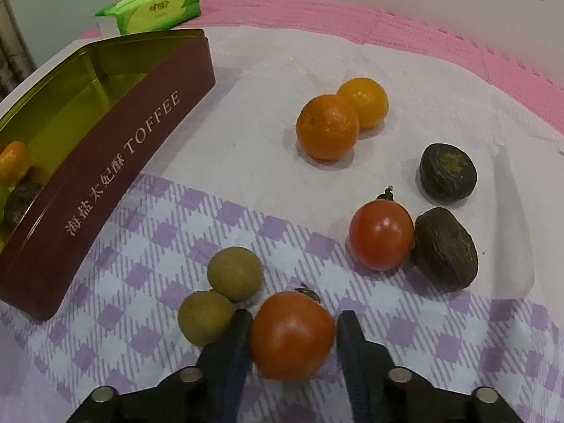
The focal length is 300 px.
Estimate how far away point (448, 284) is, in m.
0.116
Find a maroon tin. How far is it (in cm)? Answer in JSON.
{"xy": [118, 165], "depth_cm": 15.0}
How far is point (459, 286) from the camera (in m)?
0.115
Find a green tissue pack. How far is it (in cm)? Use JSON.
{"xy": [152, 7], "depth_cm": 27.0}
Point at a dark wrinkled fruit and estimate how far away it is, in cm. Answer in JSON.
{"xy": [445, 248], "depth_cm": 11.3}
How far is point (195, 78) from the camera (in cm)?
19.3
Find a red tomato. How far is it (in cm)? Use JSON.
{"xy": [292, 336], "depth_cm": 9.6}
